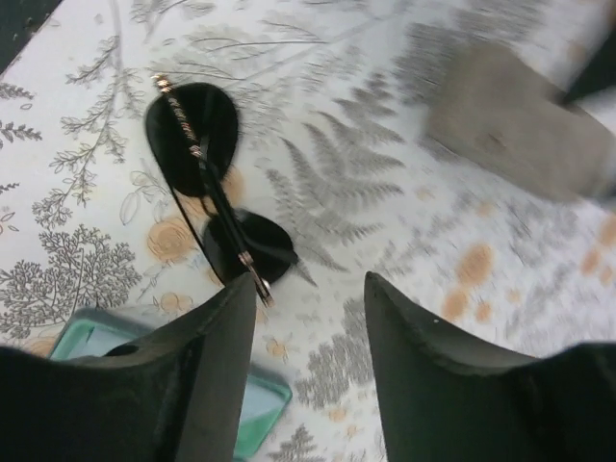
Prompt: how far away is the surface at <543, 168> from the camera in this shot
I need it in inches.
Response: About 11.1 in.

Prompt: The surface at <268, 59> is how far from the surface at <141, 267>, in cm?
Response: Estimated: 14.9 cm.

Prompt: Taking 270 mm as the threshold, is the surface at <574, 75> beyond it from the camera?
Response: no

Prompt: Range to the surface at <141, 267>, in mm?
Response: 234 mm or so.

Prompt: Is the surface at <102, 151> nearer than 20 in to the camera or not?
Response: yes

